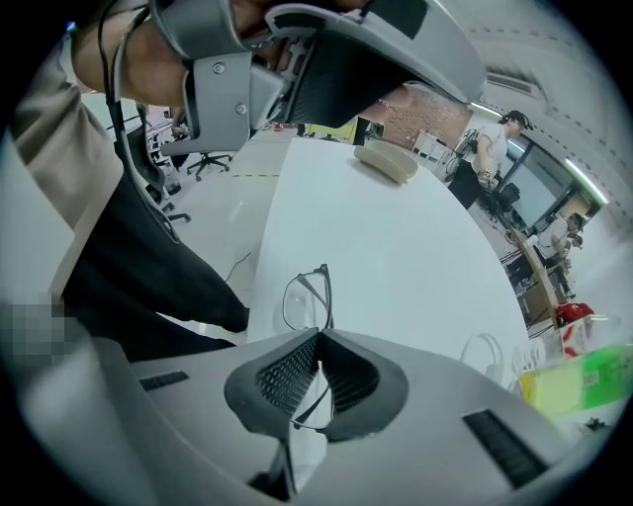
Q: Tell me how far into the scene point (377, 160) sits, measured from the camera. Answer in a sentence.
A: Its depth is about 333 mm.
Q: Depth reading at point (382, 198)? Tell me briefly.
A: Depth: 305 mm.
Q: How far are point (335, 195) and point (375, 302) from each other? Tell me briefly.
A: Estimated: 210 mm.
